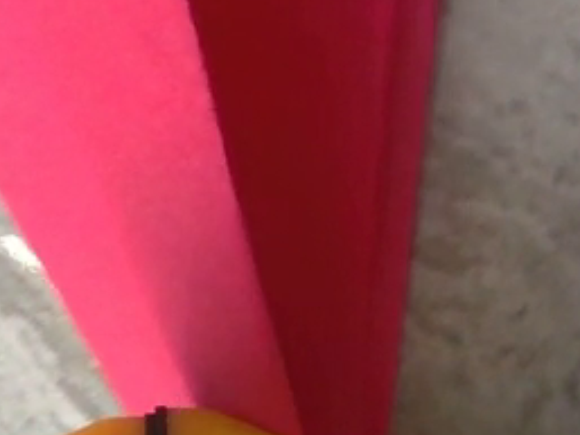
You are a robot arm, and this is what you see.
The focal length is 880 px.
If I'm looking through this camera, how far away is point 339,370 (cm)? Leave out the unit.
8.9

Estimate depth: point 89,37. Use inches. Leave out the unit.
3.6

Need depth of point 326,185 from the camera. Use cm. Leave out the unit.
8.2

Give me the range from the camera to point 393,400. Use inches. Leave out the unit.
3.6

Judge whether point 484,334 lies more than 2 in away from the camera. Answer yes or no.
Yes.

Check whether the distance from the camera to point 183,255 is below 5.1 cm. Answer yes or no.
No.

